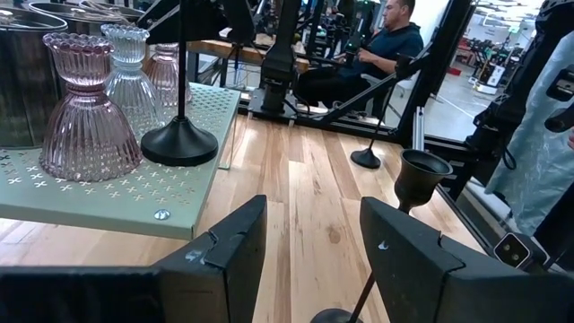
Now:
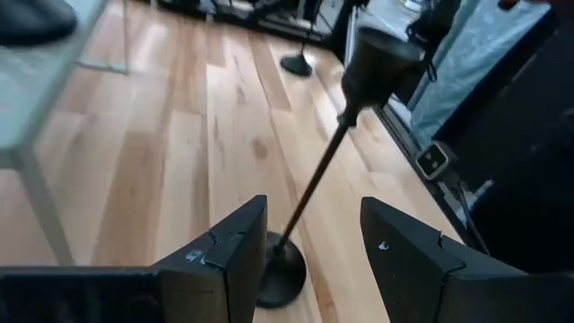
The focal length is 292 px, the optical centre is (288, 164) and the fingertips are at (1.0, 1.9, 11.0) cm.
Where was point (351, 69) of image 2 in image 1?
[400, 180]
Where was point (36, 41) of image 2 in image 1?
[198, 161]
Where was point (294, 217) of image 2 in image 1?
[362, 296]
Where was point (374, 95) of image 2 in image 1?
[420, 198]
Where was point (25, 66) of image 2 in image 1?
[193, 177]
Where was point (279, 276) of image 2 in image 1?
out of view
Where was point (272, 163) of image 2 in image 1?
[344, 247]
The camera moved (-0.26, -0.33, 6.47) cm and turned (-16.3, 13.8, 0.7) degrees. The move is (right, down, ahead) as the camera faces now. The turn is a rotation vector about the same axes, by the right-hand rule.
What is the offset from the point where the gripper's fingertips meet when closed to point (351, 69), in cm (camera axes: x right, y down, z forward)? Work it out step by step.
In image 1: (400, 180)
Lens distortion: small
Corrected for the turn = (400, 180) rotated by (16.3, -13.8, -0.7) degrees = (326, 96)
Shift in y = 96 − 69 = 27 px
Pixels from centre = 96 − 164 = -68 px
Depth = (focal length × move down − pixels from centre × move ahead) / shift = (292 × (-0.33) − (-68) × 6.47) / 27 = (-96.36 − (-439.96)) / 27 = 343.6 / 27 = 12.7 cm
Right of the camera = (x − centre x) × depth / focal length = (351 − 288) × 12.7 / 292 = 2.7 cm
Down from the camera = (y − centre y) × depth / focal length = (69 − 164) × 12.7 / 292 = -4.1 cm
From the fingertips = (right, down, depth) − fingertips = (2.7, -4.1, 12.7) − (1.0, 1.9, 11.0) = (1.7, -6.0, 1.7) cm
Between the fingers? no
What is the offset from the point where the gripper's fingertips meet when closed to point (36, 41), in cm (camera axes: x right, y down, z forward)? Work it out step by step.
In image 1: (198, 161)
Lens distortion: small
Corrected for the turn = (198, 161) rotated by (16.3, -13.8, -0.7) degrees = (105, 71)
Shift in x = 105 − 36 = 69 px
Pixels from centre = 105 − 288 = -183 px
Depth = (focal length × move right − pixels from centre × move ahead) / shift = (292 × (-0.26) − (-183) × 6.47) / 69 = (-75.92 − (-1184.01)) / 69 = 1108.09 / 69 = 16.1 cm
Right of the camera ≈ -14.1 cm
Down from the camera ≈ -6.9 cm
From the fingertips = (right, down, depth) − fingertips = (-14.1, -6.9, 16.1) − (1.0, 1.9, 11.0) = (-15.1, -8.8, 5.1) cm
Between the fingers? no
